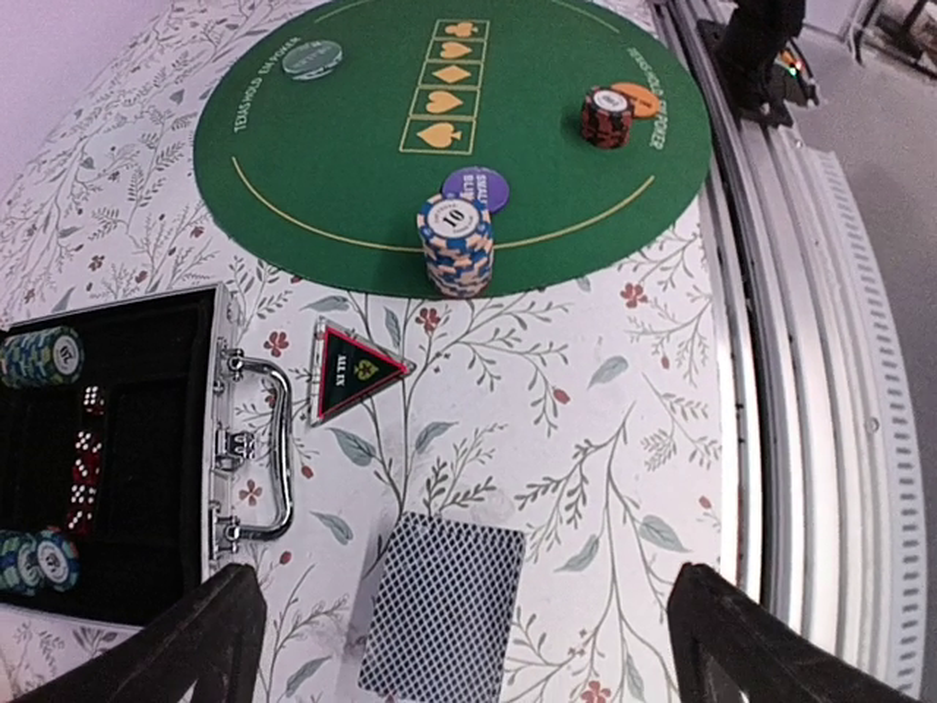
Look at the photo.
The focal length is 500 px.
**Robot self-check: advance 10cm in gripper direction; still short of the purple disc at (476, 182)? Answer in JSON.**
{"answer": true}

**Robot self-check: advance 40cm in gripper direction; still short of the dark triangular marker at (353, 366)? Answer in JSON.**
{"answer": false}

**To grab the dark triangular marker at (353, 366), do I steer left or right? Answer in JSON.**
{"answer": "left"}

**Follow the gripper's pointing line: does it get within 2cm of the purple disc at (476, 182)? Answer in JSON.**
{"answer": false}

